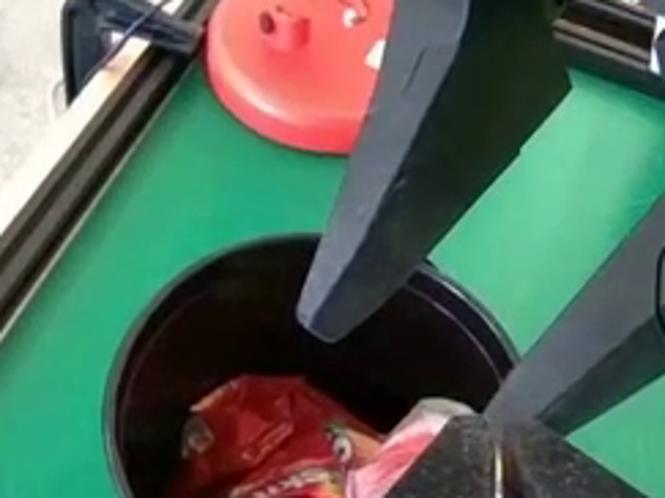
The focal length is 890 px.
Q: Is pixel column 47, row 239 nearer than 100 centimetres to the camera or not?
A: Yep.
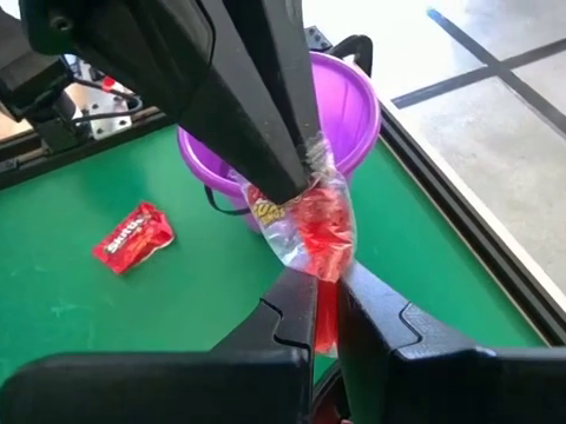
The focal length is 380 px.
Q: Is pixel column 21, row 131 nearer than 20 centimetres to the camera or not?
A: Nope.
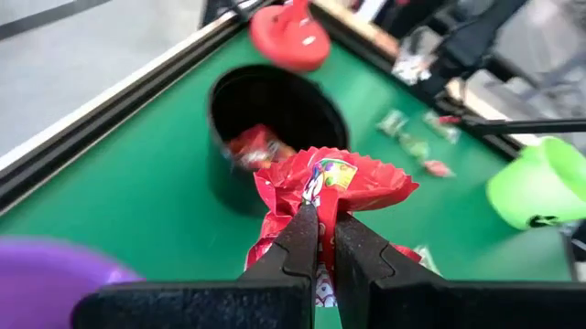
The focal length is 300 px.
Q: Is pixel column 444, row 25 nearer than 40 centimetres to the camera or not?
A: Nope.
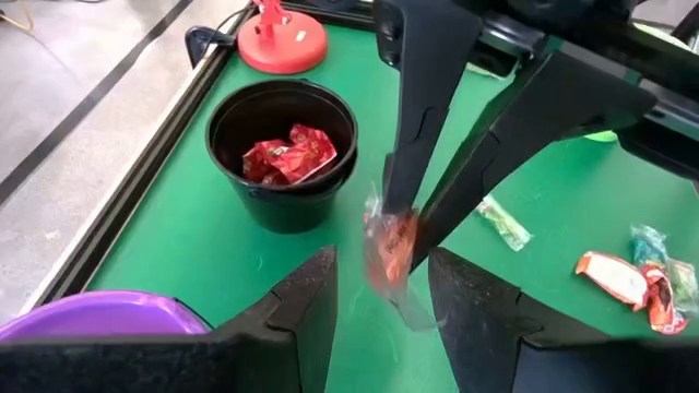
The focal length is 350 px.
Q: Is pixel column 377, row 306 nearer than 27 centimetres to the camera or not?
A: Nope.
